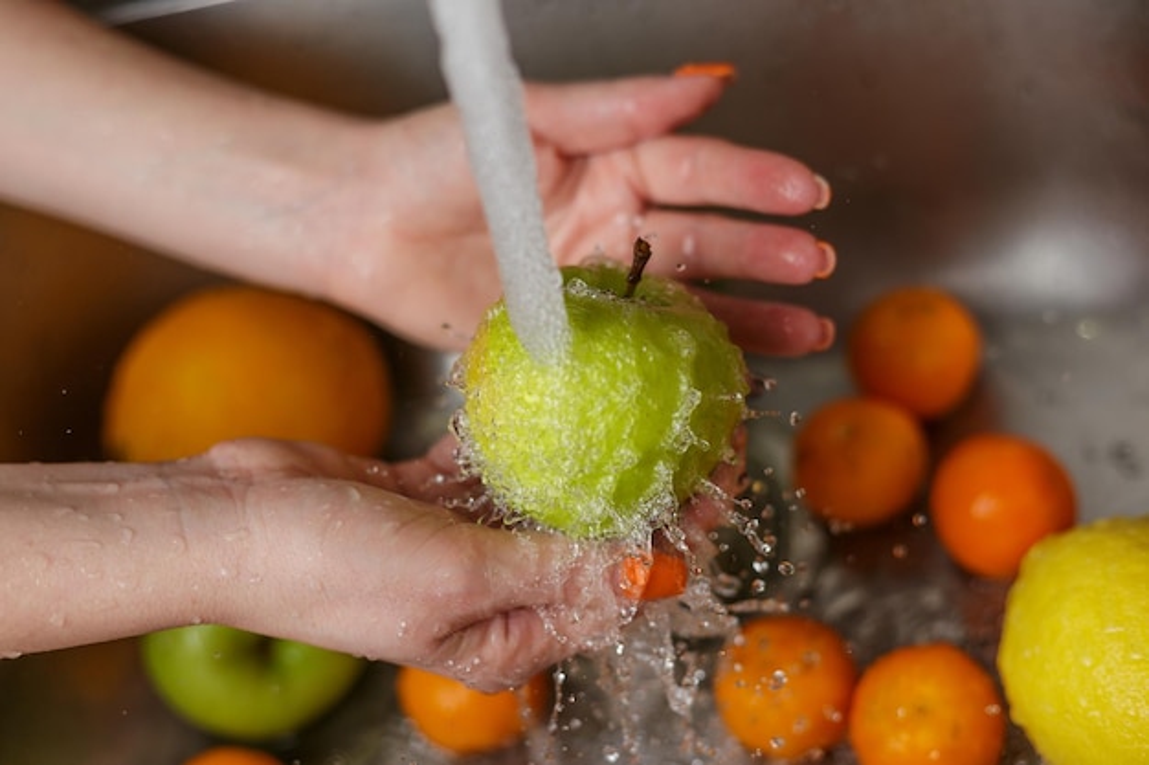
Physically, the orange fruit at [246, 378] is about 4 in in length.
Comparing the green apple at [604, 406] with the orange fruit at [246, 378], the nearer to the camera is the green apple.
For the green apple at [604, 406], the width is 3 in.
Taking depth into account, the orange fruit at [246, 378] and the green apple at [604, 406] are 7 in apart.
